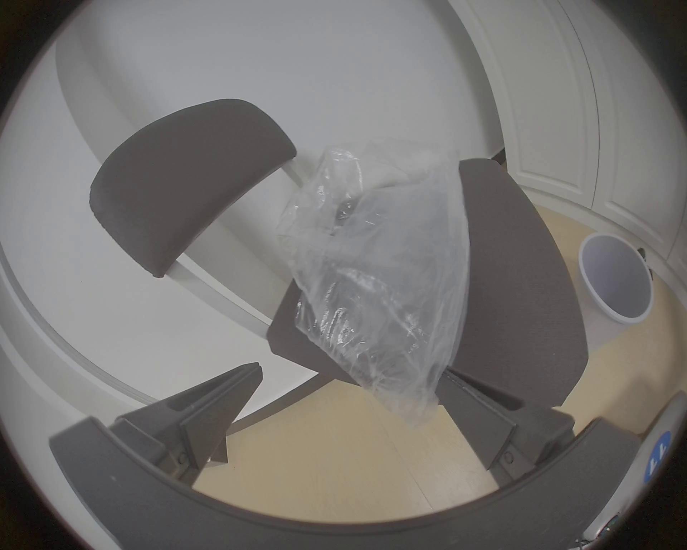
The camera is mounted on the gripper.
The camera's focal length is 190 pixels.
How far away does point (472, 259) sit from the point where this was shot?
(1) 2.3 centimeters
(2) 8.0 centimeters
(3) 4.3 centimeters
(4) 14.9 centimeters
4
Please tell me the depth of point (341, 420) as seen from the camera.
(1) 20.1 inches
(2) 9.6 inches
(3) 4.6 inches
1
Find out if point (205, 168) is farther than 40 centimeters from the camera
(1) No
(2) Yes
1
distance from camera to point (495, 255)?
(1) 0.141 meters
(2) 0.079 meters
1
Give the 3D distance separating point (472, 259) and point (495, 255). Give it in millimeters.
23 millimeters
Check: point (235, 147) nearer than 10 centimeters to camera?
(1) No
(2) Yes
1
